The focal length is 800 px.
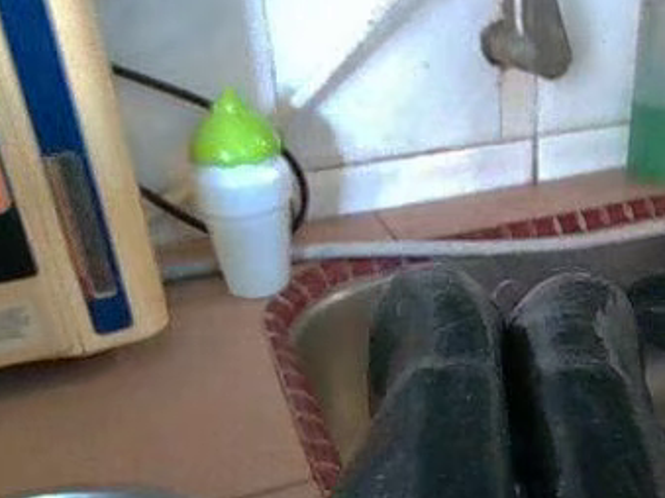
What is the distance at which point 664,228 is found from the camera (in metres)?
0.537

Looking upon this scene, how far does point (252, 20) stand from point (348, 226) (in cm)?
14.9

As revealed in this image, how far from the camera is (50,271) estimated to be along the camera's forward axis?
1.223ft

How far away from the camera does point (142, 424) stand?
0.373 metres

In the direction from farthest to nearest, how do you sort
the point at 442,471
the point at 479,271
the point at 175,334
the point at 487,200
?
1. the point at 487,200
2. the point at 479,271
3. the point at 175,334
4. the point at 442,471

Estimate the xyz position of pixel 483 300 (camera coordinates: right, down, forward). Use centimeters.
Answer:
(1.8, 0.6, 9.3)

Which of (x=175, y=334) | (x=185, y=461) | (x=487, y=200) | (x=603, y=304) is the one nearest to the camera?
(x=603, y=304)

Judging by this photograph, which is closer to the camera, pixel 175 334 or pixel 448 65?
pixel 175 334

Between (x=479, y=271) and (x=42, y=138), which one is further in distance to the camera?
(x=479, y=271)

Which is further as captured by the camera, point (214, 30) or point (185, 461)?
point (214, 30)

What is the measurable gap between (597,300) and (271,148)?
370 millimetres

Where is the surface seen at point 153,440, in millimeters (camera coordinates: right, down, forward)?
(-80, 87, 362)

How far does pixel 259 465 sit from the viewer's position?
0.340 metres

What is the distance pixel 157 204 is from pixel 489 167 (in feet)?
0.807

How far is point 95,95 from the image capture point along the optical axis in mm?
357

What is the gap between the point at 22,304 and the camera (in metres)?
0.374

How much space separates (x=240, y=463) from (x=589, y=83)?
41.8 centimetres

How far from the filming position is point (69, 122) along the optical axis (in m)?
0.354

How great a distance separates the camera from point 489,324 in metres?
0.086

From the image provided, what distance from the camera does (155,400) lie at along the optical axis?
390mm

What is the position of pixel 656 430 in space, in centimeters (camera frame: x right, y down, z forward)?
(2.8, 1.6, 6.6)

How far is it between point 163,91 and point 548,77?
0.246 m

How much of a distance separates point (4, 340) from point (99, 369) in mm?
54
